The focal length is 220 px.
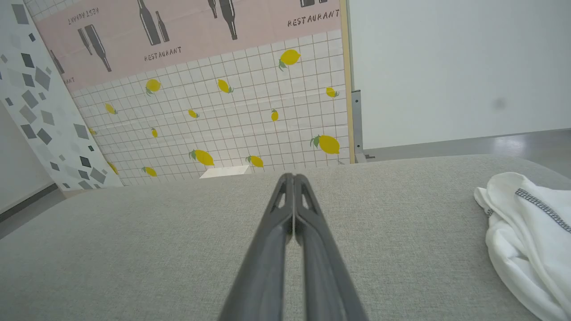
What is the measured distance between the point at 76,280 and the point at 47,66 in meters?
1.242

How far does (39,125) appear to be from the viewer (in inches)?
44.88

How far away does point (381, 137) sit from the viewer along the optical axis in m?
1.056

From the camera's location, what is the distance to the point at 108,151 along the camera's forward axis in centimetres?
114.7

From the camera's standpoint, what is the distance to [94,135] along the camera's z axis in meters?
1.110

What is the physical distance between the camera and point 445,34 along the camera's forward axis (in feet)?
2.712

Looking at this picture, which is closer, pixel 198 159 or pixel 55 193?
pixel 198 159

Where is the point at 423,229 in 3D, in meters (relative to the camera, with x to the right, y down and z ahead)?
(0.152, 0.076, 0.239)

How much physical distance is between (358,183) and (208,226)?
9.47 inches

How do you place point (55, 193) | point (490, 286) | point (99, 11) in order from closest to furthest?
point (490, 286) → point (99, 11) → point (55, 193)

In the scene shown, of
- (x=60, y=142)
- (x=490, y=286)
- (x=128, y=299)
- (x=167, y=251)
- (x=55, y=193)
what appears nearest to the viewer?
(x=490, y=286)

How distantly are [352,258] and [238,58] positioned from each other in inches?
31.91

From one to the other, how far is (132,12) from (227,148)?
635 mm

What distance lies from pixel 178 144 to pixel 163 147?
0.089m

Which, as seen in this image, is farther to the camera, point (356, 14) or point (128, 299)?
point (356, 14)

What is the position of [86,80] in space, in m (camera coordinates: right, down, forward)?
(-0.911, -0.363, 0.969)

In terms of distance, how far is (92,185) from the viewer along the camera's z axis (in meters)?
1.300

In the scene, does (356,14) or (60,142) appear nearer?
(356,14)

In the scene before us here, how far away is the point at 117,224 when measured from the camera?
1.252 ft

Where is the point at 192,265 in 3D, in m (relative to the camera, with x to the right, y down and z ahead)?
(-0.109, 0.125, 0.257)

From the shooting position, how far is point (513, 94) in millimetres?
878

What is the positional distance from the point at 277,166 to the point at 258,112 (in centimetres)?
26.3

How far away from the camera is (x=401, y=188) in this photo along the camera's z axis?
1.051ft
